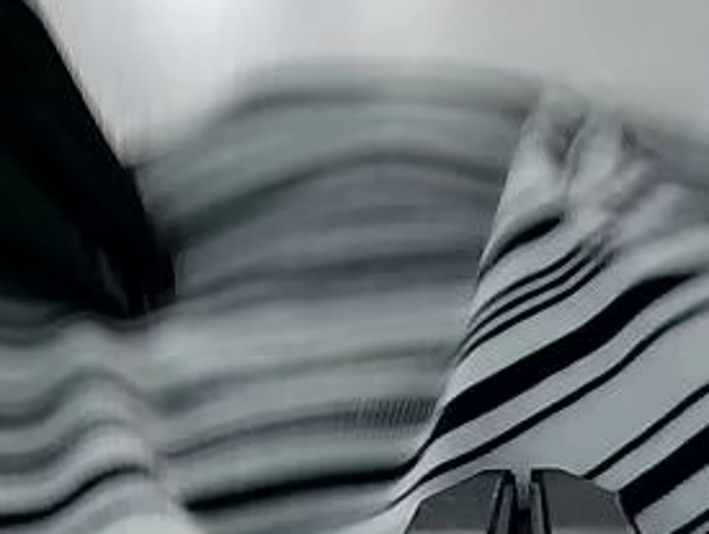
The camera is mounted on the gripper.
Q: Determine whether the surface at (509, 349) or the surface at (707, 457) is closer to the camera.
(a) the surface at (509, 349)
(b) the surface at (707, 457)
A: b
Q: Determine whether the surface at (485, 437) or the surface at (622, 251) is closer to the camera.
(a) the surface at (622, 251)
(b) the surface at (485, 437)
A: b
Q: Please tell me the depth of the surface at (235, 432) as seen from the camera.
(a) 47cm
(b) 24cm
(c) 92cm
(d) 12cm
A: d
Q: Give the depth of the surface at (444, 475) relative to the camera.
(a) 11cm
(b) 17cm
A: a
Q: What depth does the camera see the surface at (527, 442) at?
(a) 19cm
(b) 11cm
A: b
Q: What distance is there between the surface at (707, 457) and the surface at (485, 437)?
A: 3cm.
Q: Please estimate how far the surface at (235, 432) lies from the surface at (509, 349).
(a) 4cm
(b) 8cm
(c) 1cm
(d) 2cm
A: a
